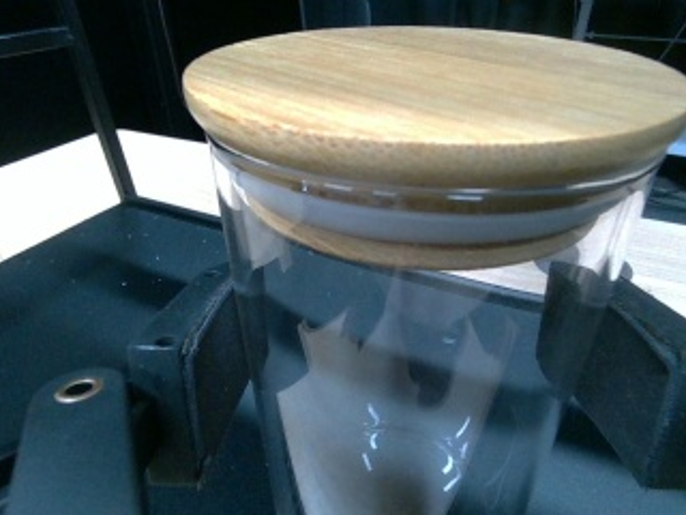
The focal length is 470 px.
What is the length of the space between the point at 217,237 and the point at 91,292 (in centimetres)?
8.4

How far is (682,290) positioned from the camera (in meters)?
0.28

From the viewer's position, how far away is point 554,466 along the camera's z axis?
0.17 m

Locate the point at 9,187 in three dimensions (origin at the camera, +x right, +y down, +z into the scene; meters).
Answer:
(-0.311, -0.065, 0.447)

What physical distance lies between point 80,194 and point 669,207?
199.1cm

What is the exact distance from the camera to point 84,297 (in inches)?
10.82

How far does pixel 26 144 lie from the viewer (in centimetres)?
118.4

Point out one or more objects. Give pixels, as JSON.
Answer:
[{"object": "glass jar", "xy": [414, 355]}]

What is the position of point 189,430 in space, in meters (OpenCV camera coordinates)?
(-0.023, 0.025, 0.070)

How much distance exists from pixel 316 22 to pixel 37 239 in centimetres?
115.6

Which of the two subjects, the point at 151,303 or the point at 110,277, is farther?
the point at 110,277

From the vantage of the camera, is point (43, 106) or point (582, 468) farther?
point (43, 106)

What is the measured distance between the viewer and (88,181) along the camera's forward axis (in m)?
0.45

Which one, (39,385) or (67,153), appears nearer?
(39,385)

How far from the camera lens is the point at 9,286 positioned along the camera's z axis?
287 millimetres

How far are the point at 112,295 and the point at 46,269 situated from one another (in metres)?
0.06

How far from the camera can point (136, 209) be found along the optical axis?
0.37 metres

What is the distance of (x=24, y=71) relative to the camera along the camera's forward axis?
1.17m
